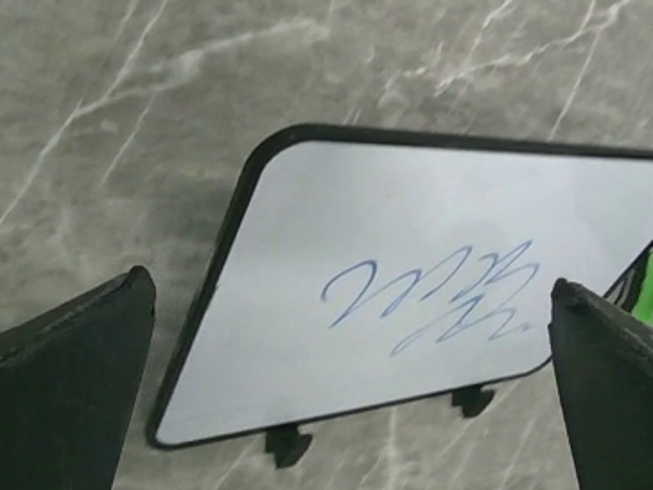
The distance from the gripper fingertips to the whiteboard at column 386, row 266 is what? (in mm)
180
